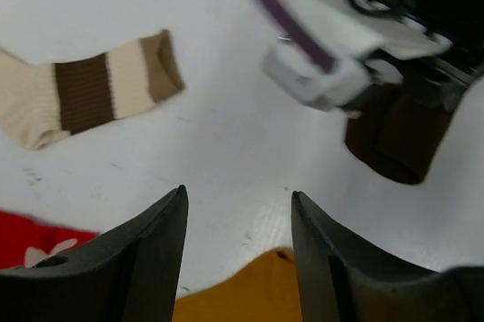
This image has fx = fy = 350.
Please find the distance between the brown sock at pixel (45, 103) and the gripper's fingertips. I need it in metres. The brown sock at pixel (45, 103) sits 0.335 m from the gripper's fingertips.
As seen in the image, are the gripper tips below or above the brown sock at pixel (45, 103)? The gripper tips appear below the brown sock at pixel (45, 103) in the image.
